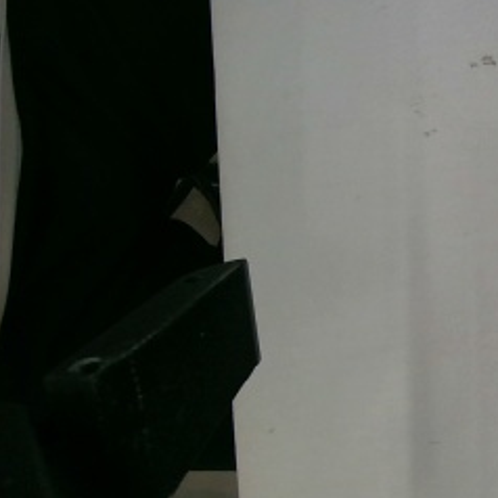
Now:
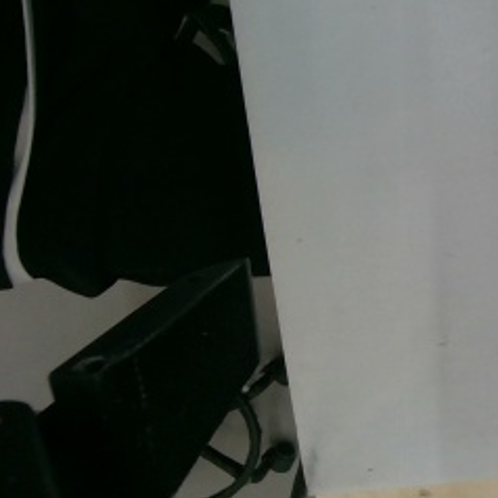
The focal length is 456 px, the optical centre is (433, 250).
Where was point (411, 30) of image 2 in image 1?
[393, 217]
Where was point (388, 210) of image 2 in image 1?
[369, 395]
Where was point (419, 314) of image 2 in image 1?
out of view
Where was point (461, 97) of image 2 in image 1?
[443, 278]
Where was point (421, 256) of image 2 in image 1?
[404, 445]
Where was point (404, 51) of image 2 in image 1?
[387, 236]
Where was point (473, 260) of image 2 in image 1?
[461, 447]
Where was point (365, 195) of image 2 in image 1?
[344, 380]
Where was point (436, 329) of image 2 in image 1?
out of view
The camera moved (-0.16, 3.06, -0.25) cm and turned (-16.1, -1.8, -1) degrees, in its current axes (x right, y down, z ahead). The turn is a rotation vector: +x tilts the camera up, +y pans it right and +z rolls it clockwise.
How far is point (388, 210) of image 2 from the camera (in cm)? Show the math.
Match in image 1: (369, 395)
Lens distortion: small
Without the rotation = (369, 395) rotated by (16.1, 1.8, 1) degrees = (385, 261)
Disparity in y = 261 - 210 = 51 px
Pixels from centre = 261 - 250 = 11 px
Depth = (focal length * move down - pixels from centre * move ahead) / disparity = (456 * 3.06 - 11 * (-0.25)) / 51 = (1395.36 - (-2.75)) / 51 = 1398.11 / 51 = 27.4 cm
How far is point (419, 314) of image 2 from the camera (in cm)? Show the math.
Match in image 1: out of view, so can't triangulate
Depth: about 28.4 cm
